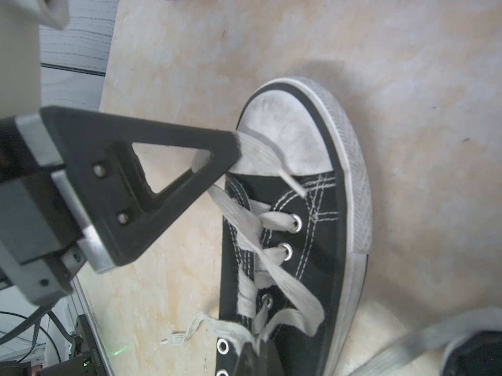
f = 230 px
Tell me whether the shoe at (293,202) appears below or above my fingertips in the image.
above
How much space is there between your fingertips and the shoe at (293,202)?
roughly 2.4 inches
